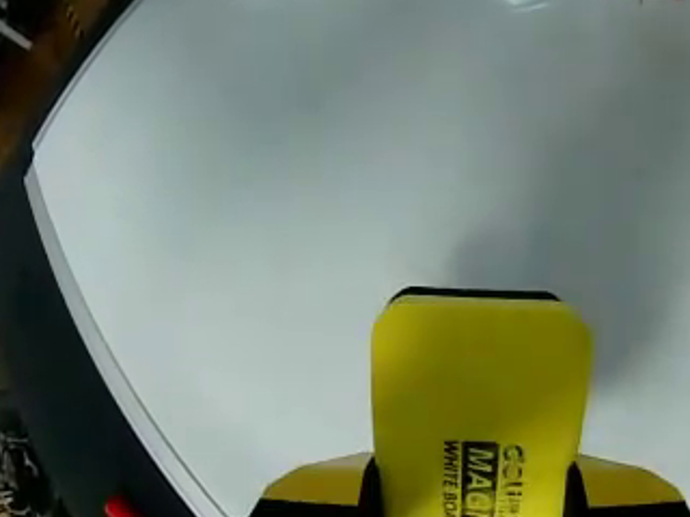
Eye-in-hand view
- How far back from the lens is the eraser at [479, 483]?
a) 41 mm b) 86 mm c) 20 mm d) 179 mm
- b
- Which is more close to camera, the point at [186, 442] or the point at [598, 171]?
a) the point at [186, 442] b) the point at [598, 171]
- b
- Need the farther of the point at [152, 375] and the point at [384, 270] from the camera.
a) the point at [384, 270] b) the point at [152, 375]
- b
